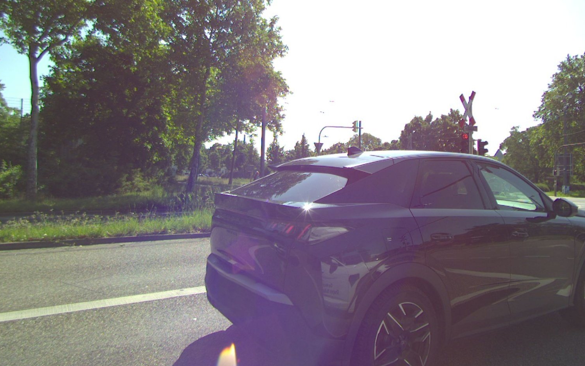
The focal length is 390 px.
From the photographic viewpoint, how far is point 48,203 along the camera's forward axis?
14.0m

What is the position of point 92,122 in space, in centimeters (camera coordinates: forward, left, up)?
(2391, 1278, 369)

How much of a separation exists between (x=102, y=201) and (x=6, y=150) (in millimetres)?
10237

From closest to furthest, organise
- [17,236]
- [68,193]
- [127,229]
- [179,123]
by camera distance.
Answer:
[17,236], [127,229], [68,193], [179,123]

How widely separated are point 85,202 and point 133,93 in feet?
49.9

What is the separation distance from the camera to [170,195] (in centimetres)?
1714

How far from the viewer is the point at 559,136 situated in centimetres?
5068

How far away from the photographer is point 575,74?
2012 inches

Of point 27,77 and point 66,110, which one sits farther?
point 66,110

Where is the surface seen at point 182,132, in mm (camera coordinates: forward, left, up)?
(46410, 13580, 5909)

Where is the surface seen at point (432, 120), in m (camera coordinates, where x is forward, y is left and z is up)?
(64.62, -23.06, 10.03)

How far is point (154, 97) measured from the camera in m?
26.6

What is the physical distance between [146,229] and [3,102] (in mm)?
77905

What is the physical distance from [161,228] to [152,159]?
22267 millimetres

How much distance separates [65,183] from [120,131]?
31.4ft

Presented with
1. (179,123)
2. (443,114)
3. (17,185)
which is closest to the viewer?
(17,185)

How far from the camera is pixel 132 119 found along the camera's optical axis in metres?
24.7

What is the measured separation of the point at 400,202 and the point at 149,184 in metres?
22.7

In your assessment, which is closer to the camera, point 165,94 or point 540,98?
point 165,94

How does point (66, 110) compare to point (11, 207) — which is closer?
point (11, 207)

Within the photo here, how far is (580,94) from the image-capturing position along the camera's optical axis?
50932mm

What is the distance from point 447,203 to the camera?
3.30 meters

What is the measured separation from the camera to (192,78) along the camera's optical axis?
1899 cm
